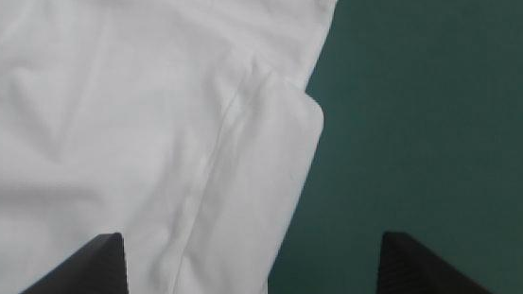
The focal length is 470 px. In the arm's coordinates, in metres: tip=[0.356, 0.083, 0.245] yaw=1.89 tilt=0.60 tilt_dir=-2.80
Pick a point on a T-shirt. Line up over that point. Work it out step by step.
T-shirt: at (126, 76)
Going straight down, the gripper lands at: (247, 260)
Error right in the image ≈ -0.081 m
Error up in the image ≈ 0.113 m
Image right, in the arm's axes = (cos(yaw), sin(yaw)) = (cos(1.89), sin(1.89)) = (-0.314, 0.949)
Image up, in the arm's axes = (-sin(yaw), cos(yaw)) = (-0.949, -0.314)
Move = error right × image right + error up × image up = -0.081 × (-0.314, 0.949) + 0.113 × (-0.949, -0.314) = (-0.082, -0.112) m
New position = tip + move = (0.356, 0.083) + (-0.082, -0.112) = (0.274, -0.029) m
Distance to move = √((-0.082)² + (-0.112)²) = 0.139 m
Lined up before moving (within 0.02 m)? 0.139 ≥ 0.02, so no
